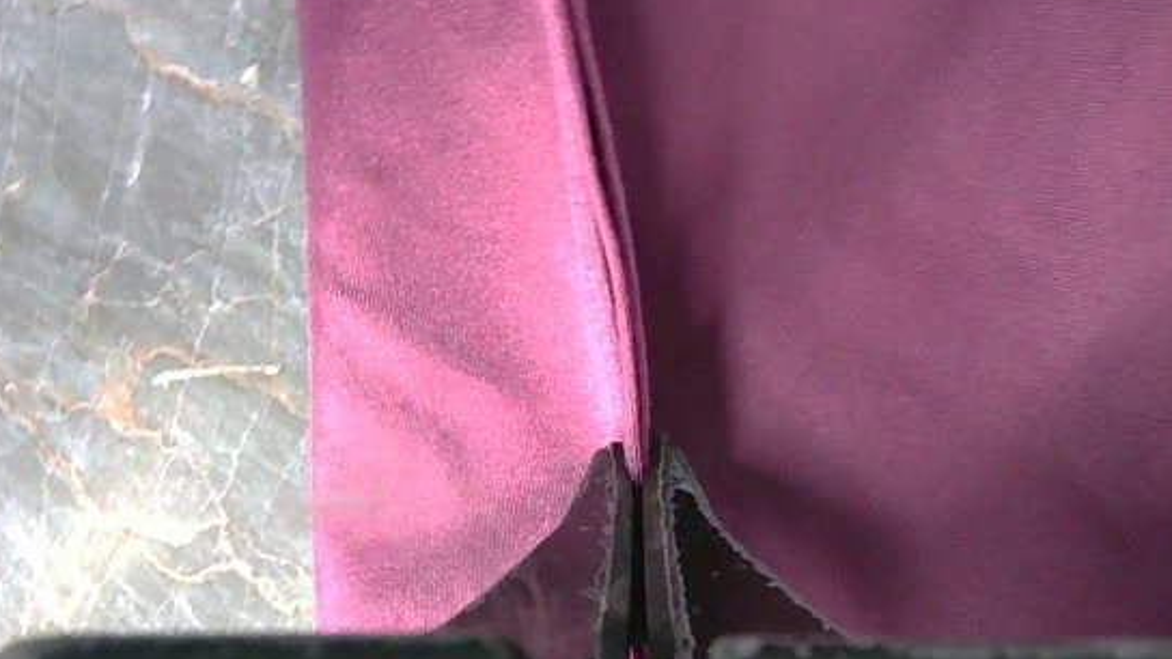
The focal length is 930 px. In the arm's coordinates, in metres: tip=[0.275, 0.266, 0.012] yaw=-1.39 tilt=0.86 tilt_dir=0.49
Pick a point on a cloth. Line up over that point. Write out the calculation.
Cloth: at (964, 175)
Where the gripper would land: (652, 462)
Gap right in the picture: about 0.048 m
Gap up in the picture: about 0.045 m
Picture right, in the arm's axes = (cos(yaw), sin(yaw)) = (cos(-1.39), sin(-1.39)) = (0.180, -0.984)
Picture up, in the arm's axes = (-sin(yaw), cos(yaw)) = (0.984, 0.180)
Move = gap right * picture right + gap up * picture up = 0.048 * (0.180, -0.984) + 0.045 * (0.984, 0.180) = (0.053, -0.039) m
New position = tip + move = (0.275, 0.266) + (0.053, -0.039) = (0.328, 0.227) m
Length of the move = sqrt(0.053^2 + (-0.039)^2) = 0.066 m
Lined up before the move (within 0.02 m)? 0.066 >= 0.02, so no
